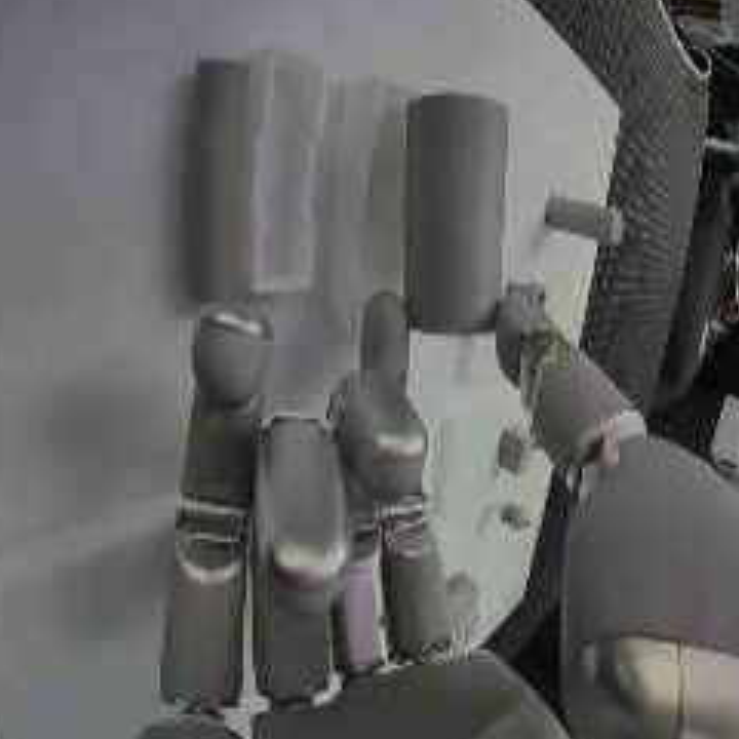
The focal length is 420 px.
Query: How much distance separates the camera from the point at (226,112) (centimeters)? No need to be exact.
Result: Roughly 11 centimeters from the viewpoint.
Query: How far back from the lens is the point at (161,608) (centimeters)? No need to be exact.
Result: Around 12 centimeters.
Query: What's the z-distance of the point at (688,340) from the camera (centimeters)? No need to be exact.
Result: Maybe 106 centimeters.
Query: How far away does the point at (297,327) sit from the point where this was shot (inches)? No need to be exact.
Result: Maybe 6 inches.
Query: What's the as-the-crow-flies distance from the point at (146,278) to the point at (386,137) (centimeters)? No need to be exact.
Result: I get 9 centimeters.
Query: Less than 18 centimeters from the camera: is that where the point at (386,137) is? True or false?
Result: True
